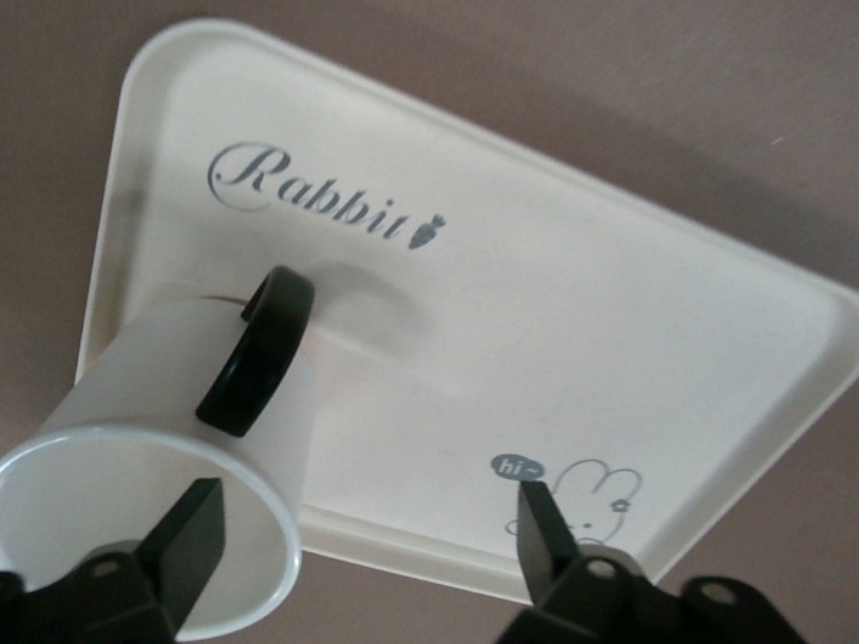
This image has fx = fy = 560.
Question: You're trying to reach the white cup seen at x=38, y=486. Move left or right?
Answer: left

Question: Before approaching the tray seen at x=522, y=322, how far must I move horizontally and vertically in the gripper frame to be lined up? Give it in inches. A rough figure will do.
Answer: 2 in to the right; 2 in up

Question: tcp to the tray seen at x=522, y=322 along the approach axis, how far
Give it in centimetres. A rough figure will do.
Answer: about 7 cm

